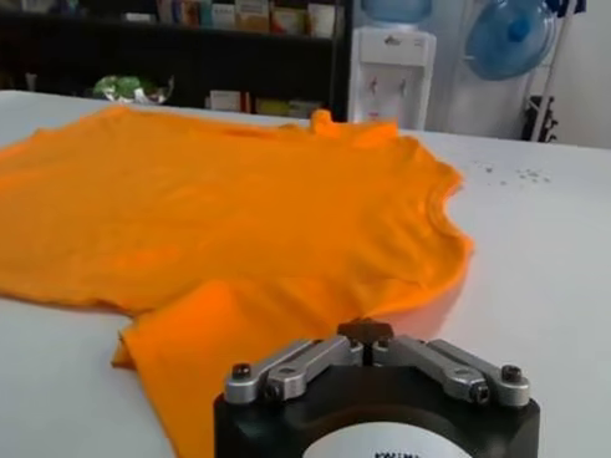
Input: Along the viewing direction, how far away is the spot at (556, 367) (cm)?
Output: around 23.3 cm
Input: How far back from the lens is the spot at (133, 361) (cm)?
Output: around 23.5 cm
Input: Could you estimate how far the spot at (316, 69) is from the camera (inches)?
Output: around 73.2 in
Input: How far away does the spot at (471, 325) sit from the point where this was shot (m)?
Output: around 0.266 m
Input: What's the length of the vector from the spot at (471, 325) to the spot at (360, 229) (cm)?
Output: around 14.0 cm
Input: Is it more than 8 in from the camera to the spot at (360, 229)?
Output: yes
